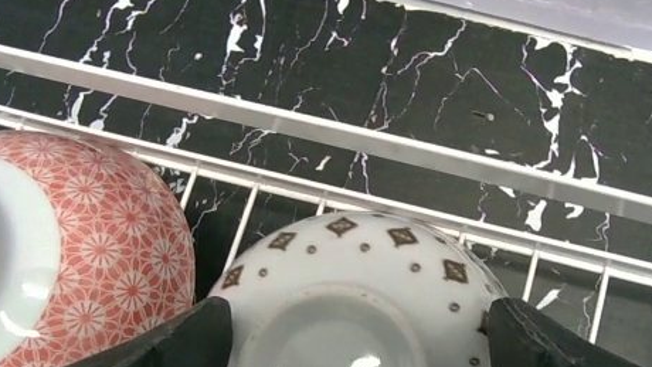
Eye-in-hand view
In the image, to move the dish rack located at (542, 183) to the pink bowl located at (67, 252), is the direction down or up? down
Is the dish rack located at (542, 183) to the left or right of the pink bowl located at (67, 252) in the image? right
